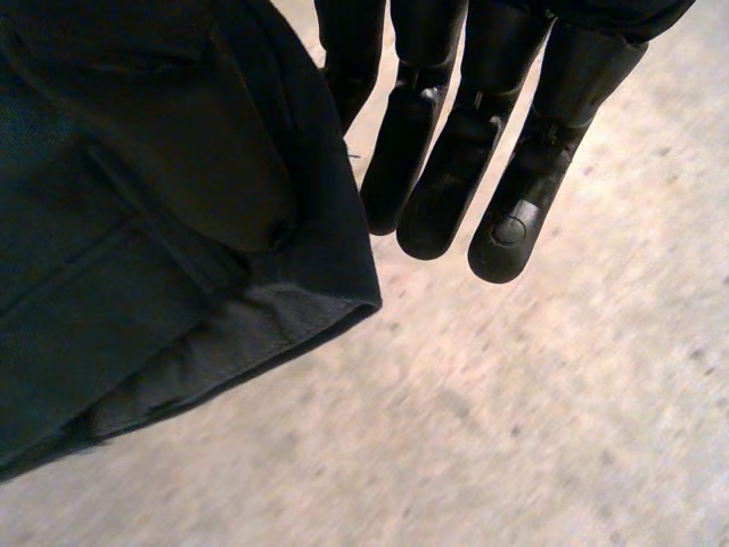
Prompt: Which is the closer of the two, the spot at [553, 482] or the spot at [646, 321]?
Response: spot at [553, 482]

Prompt: Say the depth of the spot at [627, 276]. Measure in centimetres. Just the number.
Response: 59.3

Prompt: From this vantage point, how far off is the spot at [411, 520], in centimetres? Just the number.
Response: 47.1

Prompt: From the spot at [410, 407], how far is the spot at [553, 482], in centimetres? Just the number.
Response: 17.6

Prompt: Is the spot at [623, 253] more distant from the camera than 90 centimeters?
Response: nope

Prompt: how far is the spot at [627, 276] from the spot at [623, 253] in real life
Measure in centimetres. Just the number.
Response: 3.3

Prompt: I want to know how far the spot at [440, 437] is from the camera. Measure in centimetres. Just the number.
Response: 50.3

